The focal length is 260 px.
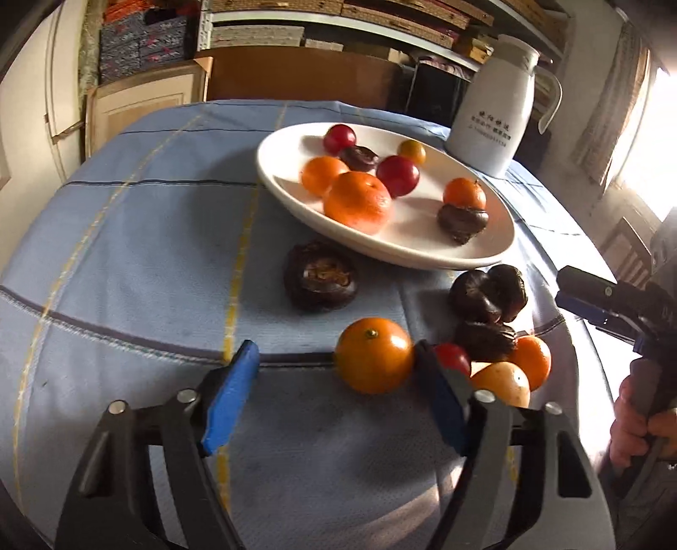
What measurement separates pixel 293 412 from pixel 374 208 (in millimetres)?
124

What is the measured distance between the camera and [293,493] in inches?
3.31

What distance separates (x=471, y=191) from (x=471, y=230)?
5.2 cm

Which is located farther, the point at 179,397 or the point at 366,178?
the point at 366,178

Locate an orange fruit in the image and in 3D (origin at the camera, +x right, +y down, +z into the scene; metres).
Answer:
(498, 373), at (0.085, 0.049, 0.109)

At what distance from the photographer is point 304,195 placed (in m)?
0.210

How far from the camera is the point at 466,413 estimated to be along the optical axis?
2.55 inches

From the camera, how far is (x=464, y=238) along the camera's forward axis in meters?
0.199

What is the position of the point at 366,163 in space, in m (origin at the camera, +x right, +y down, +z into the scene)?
(0.032, -0.118, 0.248)

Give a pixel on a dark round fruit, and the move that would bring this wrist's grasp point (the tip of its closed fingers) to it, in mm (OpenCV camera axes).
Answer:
(321, 280), offset (-7, -34, 8)

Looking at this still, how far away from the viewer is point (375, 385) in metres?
0.105

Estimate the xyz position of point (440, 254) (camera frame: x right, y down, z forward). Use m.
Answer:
(0.082, -0.019, 0.191)

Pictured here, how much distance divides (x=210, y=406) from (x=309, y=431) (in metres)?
0.056

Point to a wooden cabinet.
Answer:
[140,105]

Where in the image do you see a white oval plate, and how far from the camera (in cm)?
(485, 250), 19.3 cm

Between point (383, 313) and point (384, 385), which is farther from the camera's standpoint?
point (383, 313)

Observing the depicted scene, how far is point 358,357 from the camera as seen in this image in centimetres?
10.6

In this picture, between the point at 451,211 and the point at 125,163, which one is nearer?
the point at 451,211

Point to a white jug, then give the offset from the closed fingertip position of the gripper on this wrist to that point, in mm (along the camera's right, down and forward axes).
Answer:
(492,123), offset (278, -310, 206)

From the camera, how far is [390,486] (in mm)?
92

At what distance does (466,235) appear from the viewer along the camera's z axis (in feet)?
0.638

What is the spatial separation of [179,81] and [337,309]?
115.6 centimetres
